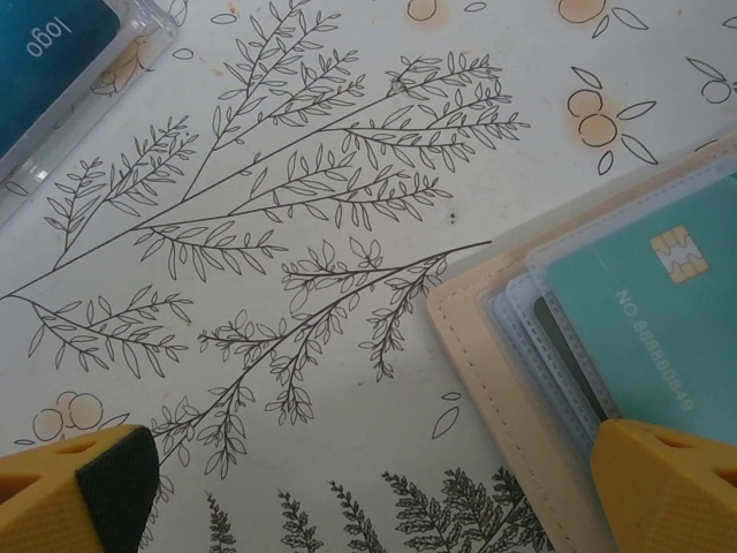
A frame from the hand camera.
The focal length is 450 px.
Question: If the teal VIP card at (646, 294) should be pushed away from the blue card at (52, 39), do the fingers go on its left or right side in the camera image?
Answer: Left

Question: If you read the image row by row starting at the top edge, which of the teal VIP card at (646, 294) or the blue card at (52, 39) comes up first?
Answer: The blue card

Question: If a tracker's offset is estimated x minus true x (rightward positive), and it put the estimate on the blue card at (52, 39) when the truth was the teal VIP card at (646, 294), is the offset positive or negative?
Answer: Negative

